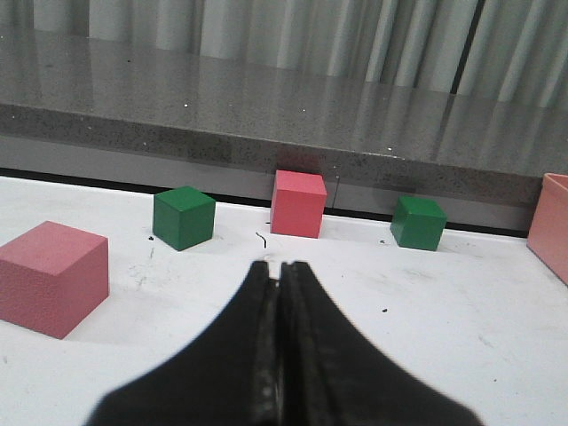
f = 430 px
Prompt: Which one's nearer, the green cube at [184, 212] or the pink block at [54, 266]?
Response: The pink block

Prompt: How much is the width of the green cube at [184, 212] in inches?
Response: ~2.5in

